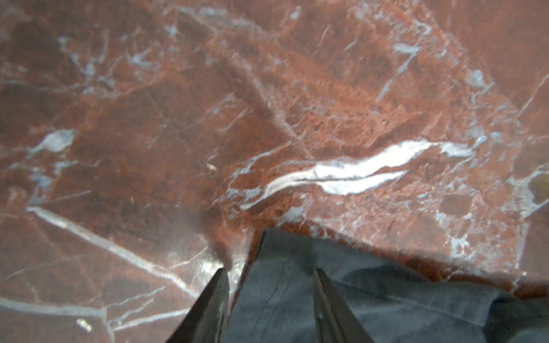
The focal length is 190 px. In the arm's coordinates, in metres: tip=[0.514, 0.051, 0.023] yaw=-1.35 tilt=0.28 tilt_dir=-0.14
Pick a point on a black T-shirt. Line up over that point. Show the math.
Black T-shirt: pixel (356, 305)
Where the gripper would land: (270, 269)
Offset right in the image ≈ 0.049 m
Offset up in the image ≈ -0.022 m
Image right, in the arm's axes = (cos(yaw), sin(yaw)) = (cos(-1.35), sin(-1.35)) = (0.219, -0.976)
Image up, in the arm's axes = (-sin(yaw), cos(yaw)) = (0.976, 0.219)
Move = offset right * image right + offset up * image up = 0.049 * (0.219, -0.976) + (-0.022) * (0.976, 0.219) = (-0.011, -0.053) m
Goal = tip + move = (0.514, 0.051) + (-0.011, -0.053) = (0.503, -0.002) m
Distance to move = sqrt((-0.011)^2 + (-0.053)^2) = 0.054 m
Lined up before the move (within 0.02 m)? 0.054 >= 0.02, so no
